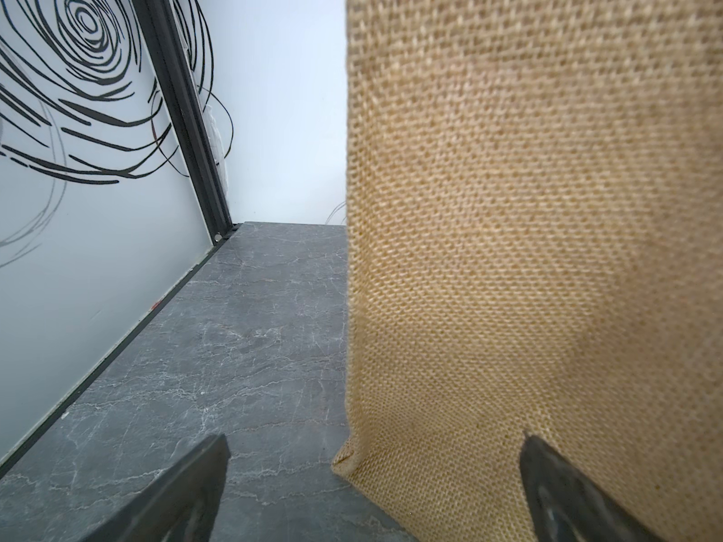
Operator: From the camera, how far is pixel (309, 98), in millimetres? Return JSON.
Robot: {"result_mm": 452}
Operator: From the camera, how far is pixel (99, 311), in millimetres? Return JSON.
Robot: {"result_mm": 345}
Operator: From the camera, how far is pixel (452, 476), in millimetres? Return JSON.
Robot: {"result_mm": 165}
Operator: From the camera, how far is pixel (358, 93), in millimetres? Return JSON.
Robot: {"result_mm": 75}
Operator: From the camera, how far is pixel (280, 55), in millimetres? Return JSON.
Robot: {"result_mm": 430}
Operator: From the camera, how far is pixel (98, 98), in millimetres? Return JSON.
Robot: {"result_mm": 339}
